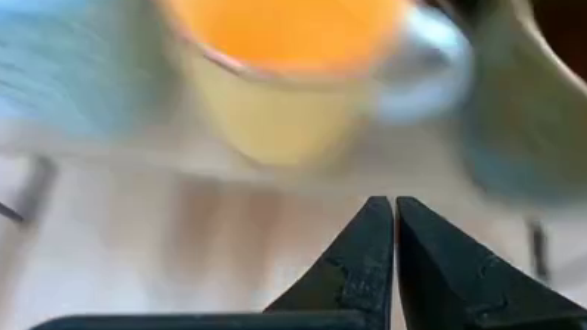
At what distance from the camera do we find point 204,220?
39.7 centimetres

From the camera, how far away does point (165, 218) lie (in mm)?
396

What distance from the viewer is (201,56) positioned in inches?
5.67

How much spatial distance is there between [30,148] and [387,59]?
0.600 ft

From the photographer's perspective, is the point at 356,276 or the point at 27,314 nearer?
the point at 356,276

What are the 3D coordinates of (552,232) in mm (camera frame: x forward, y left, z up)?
(396, -226, -59)

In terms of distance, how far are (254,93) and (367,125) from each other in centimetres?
11.5

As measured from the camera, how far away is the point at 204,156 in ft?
0.81

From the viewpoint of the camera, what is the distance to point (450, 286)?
0.212ft

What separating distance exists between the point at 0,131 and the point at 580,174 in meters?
0.26

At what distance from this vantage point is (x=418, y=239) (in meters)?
0.08

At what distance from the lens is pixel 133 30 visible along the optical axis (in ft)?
0.67

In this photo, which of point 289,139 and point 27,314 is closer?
point 289,139

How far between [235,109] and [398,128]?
11.4cm

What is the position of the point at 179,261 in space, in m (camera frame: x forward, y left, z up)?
(0.382, 0.086, -0.073)

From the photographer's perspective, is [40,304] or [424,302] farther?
[40,304]

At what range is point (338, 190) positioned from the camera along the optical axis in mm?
243
